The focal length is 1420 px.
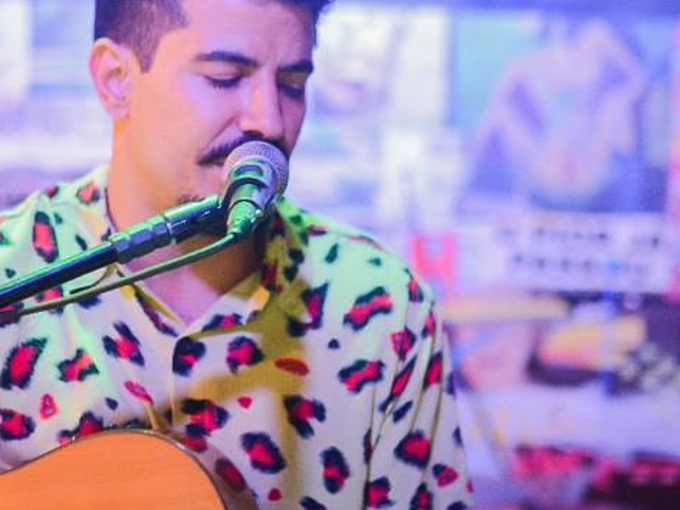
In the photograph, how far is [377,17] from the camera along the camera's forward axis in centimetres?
265

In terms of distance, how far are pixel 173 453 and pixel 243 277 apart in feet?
0.93

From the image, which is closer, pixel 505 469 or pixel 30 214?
pixel 30 214

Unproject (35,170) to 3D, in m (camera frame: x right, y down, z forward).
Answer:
(-0.58, -0.16, 2.66)

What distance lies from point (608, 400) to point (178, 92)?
1328mm

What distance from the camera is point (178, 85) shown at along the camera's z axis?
1.67m

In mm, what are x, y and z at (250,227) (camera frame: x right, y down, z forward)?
(-78, -24, 1231)

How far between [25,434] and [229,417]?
0.83 feet

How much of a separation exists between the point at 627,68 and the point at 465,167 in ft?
1.14

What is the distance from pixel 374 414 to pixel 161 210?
362 mm

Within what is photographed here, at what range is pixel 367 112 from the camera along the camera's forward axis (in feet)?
8.76

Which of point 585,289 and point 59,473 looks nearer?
point 59,473

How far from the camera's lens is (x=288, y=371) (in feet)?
5.67

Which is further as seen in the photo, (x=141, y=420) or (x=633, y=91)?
(x=633, y=91)

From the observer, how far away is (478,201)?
268cm

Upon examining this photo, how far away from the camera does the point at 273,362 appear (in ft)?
5.67

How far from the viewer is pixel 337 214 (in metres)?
2.68

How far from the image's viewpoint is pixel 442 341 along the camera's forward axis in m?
1.79

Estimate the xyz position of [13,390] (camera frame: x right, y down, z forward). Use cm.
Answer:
(-40, 17, 172)

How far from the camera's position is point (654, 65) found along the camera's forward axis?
2680mm

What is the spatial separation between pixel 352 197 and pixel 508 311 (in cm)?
36
